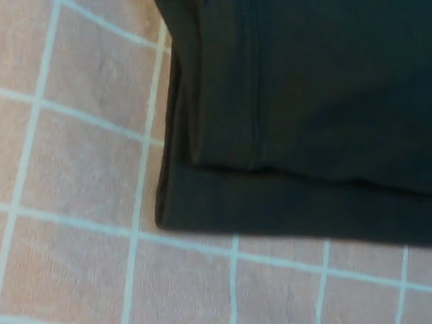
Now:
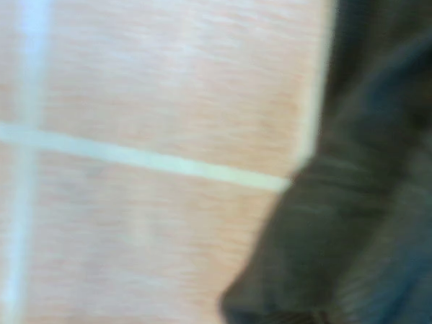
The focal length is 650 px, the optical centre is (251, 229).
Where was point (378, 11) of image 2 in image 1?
out of view
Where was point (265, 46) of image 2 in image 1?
out of view
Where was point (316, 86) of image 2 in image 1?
out of view
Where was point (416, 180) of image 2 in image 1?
out of view
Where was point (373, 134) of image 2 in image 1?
out of view
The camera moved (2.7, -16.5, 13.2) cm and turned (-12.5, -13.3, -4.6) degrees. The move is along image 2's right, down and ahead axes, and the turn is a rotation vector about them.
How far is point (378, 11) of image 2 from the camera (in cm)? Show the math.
Same point in image 1: out of view, so can't triangulate
Estimated depth ≈ 10.8 cm
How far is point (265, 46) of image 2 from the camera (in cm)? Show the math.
Same point in image 1: out of view, so can't triangulate
Estimated depth ≈ 10.6 cm
